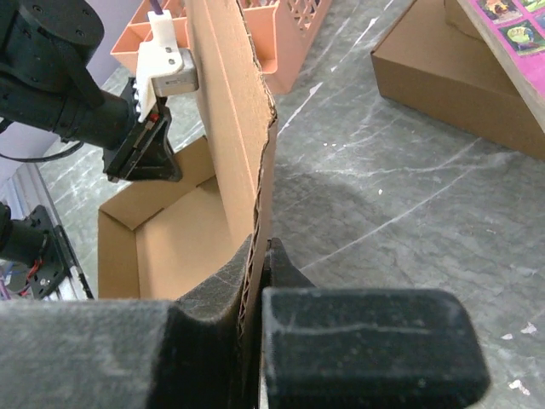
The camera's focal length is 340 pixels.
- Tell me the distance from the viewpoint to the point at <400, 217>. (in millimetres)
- 322 mm
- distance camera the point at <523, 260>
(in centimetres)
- 26.4 cm
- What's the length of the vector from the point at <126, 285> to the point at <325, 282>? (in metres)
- 0.248 m
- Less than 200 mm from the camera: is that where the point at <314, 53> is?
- No
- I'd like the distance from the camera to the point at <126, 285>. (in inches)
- 16.1 in
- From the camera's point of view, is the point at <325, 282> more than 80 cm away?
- No
